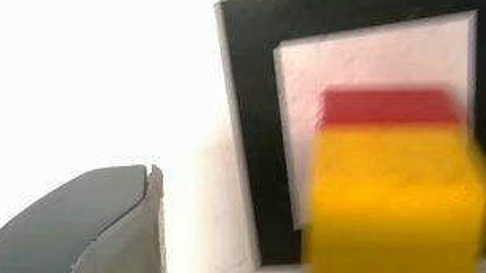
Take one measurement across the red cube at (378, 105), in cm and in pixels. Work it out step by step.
True span ≈ 4.1 cm
Edge pixels: (321, 107), (457, 104)
Span in pixels = √((457 − 321)² + (107 − 104)²) = 136 px
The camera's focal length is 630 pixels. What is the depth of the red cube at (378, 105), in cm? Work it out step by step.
Distance = focal length × true span ÷ span in pixels = 630 × 4.1 ÷ 136 = 19.0 cm
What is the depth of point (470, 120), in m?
0.210
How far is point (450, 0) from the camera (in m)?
0.195
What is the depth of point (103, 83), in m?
0.235
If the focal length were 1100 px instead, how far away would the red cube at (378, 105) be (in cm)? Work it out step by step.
Distance = focal length × true span ÷ span in pixels = 1100 × 4.1 ÷ 136 = 33.2 cm
